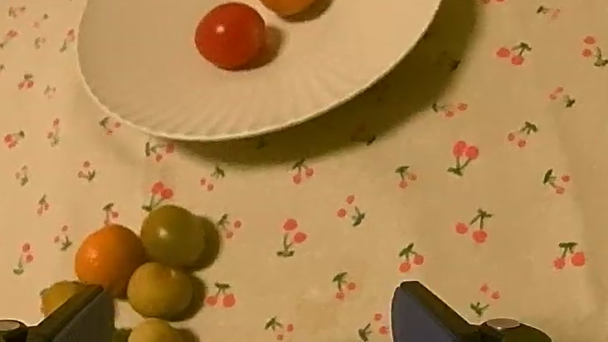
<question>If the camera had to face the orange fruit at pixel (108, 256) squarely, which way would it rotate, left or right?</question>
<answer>left</answer>
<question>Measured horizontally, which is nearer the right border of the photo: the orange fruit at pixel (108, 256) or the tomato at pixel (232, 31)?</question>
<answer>the tomato</answer>
